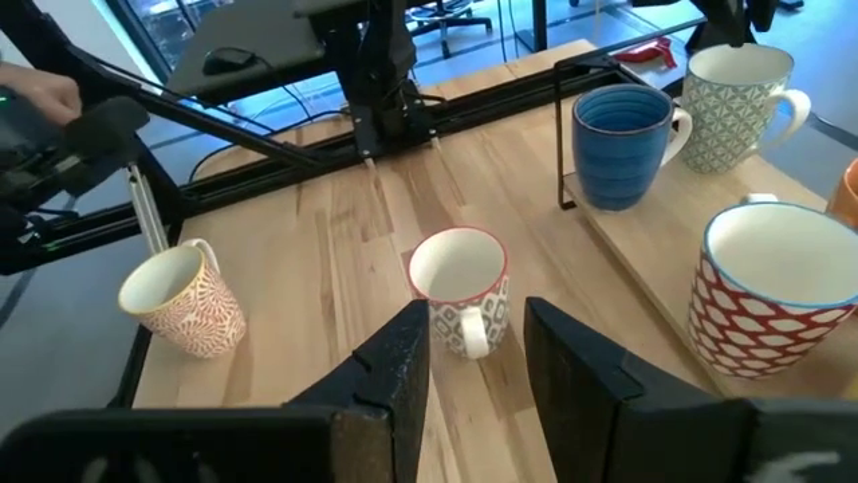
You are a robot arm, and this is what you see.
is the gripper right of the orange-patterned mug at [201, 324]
yep
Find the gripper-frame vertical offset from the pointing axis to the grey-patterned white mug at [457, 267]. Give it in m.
0.108 meters down
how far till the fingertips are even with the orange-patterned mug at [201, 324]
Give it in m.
0.282 meters
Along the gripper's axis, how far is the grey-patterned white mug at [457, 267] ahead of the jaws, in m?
0.274 meters
